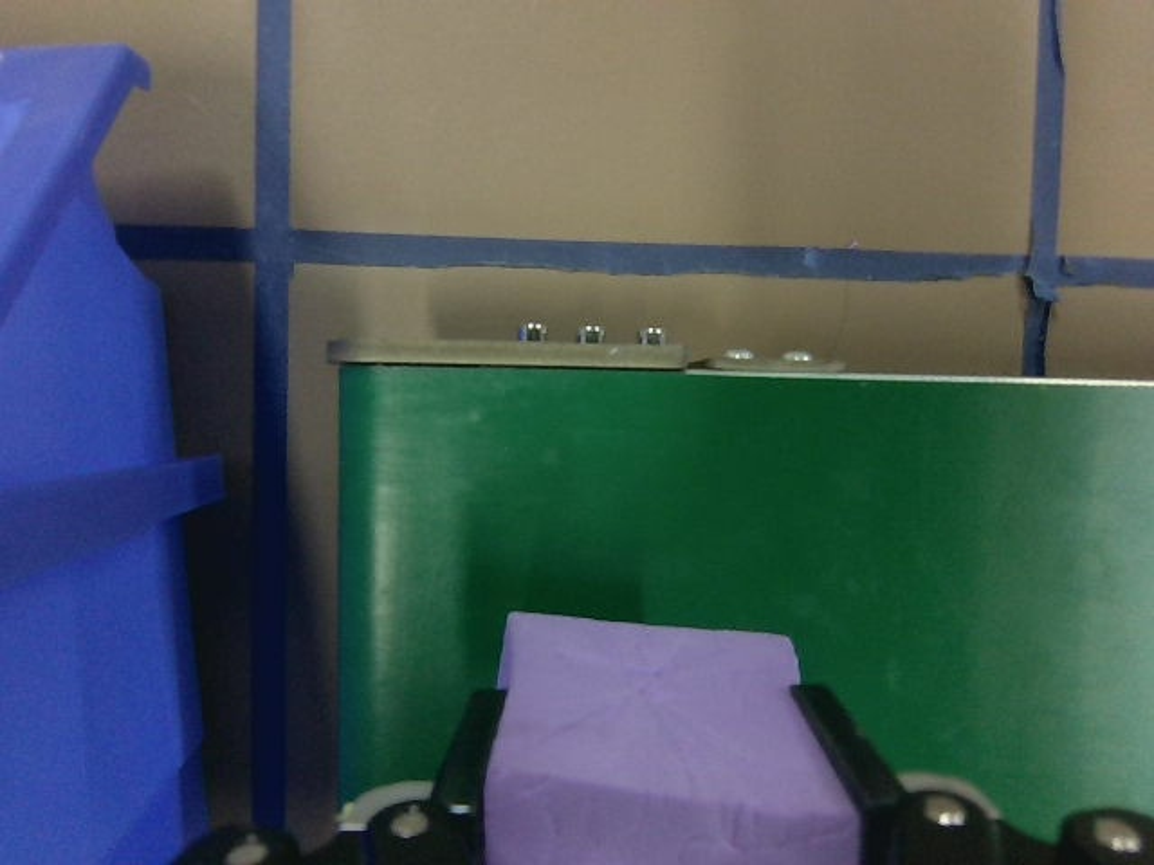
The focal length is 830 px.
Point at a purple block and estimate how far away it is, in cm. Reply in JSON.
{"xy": [655, 746], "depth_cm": 13.2}
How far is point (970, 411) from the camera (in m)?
0.197
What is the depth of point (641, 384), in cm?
19.0
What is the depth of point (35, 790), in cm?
14.9
